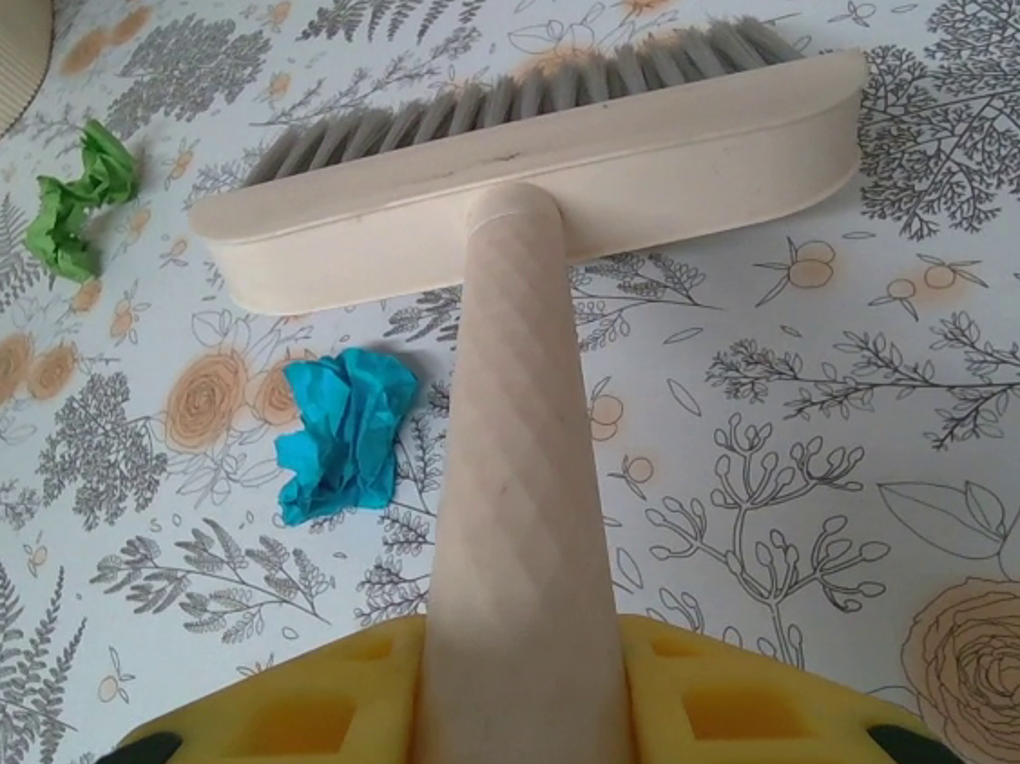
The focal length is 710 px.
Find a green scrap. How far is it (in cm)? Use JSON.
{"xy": [73, 201], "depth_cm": 32.6}
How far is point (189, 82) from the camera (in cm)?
37.7
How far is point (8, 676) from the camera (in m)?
0.26
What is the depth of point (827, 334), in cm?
18.2
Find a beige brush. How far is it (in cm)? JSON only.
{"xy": [544, 183], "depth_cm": 14.6}
